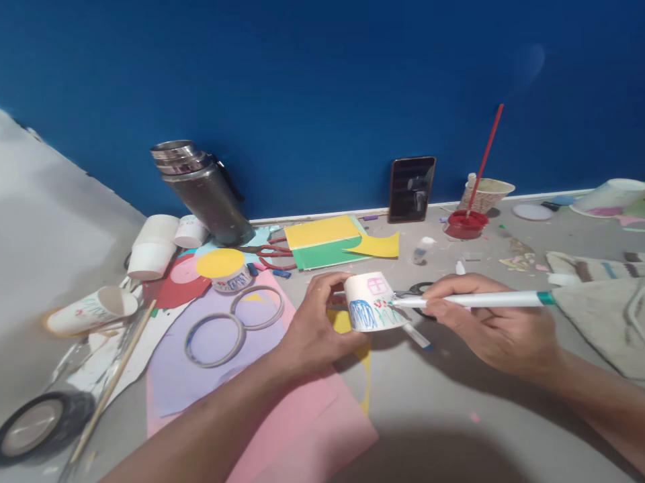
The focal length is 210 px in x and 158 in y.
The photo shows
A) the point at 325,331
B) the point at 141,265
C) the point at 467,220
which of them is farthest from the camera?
the point at 467,220

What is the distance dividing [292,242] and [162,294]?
0.26 meters

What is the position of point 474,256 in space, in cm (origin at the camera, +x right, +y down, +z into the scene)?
(25.9, 3.5, 37.1)

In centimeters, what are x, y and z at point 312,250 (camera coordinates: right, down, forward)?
(-2.1, 2.2, 40.3)

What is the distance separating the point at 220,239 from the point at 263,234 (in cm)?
8.7

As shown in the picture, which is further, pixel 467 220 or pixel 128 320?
pixel 467 220

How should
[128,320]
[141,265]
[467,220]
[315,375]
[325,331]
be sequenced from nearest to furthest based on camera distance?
[325,331], [315,375], [128,320], [141,265], [467,220]

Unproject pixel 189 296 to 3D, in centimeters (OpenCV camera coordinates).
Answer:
(-22.6, 12.4, 35.3)

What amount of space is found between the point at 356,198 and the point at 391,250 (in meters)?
0.20

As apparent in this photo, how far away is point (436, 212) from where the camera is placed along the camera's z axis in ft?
1.59

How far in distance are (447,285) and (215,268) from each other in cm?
29.4

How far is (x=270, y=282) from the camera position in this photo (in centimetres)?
35.9

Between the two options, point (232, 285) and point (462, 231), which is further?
point (462, 231)

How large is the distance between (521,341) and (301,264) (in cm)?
28.9

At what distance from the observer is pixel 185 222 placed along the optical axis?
432 millimetres

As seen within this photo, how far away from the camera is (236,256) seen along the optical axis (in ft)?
1.05

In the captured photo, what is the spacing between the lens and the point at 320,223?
1.519 feet

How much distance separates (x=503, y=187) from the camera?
1.368ft

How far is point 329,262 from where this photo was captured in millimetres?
381

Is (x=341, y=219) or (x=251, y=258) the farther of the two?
(x=341, y=219)

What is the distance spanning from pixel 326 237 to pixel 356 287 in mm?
201

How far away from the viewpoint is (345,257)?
389mm

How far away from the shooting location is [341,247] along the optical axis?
405 millimetres
